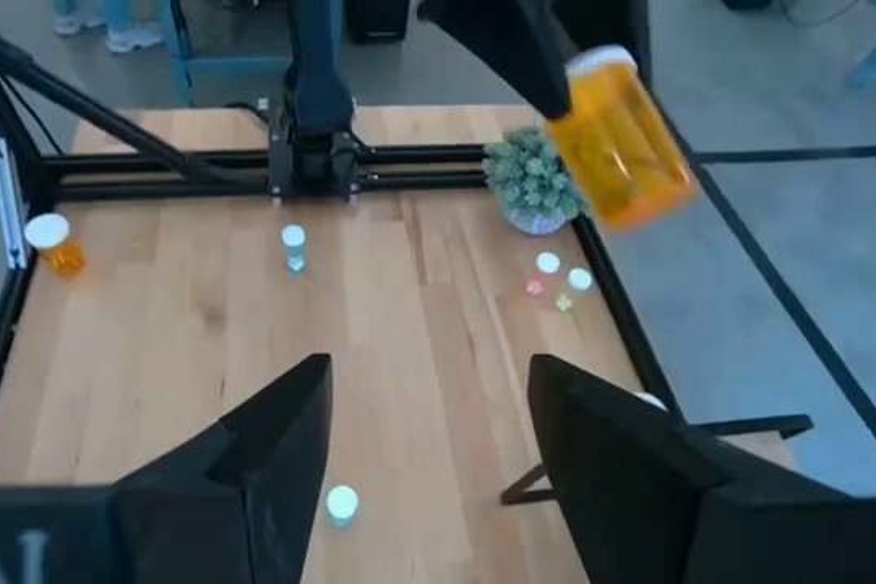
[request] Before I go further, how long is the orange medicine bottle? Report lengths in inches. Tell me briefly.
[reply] The longest visible dimension of the orange medicine bottle is 2.9 in.
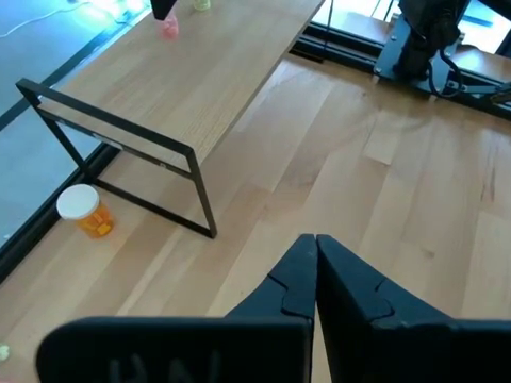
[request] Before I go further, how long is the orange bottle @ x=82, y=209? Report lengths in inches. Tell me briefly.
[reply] The longest visible dimension of the orange bottle @ x=82, y=209 is 2.9 in.
